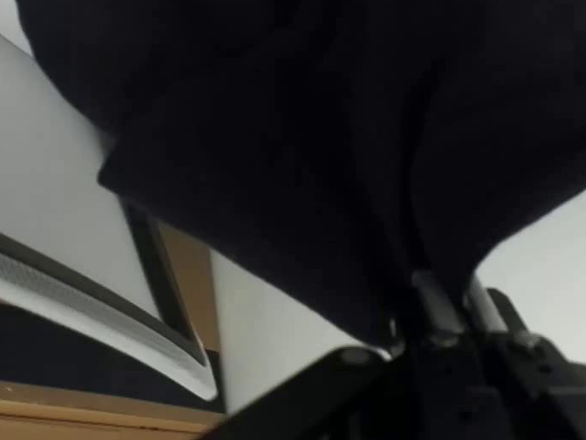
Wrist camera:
[INFO] viewer distance to the point at (456, 350): 5 inches
[INFO] the point at (419, 285) camera range: 6 inches
[INFO] est. distance the point at (419, 285) to the point at (210, 436): 3 inches
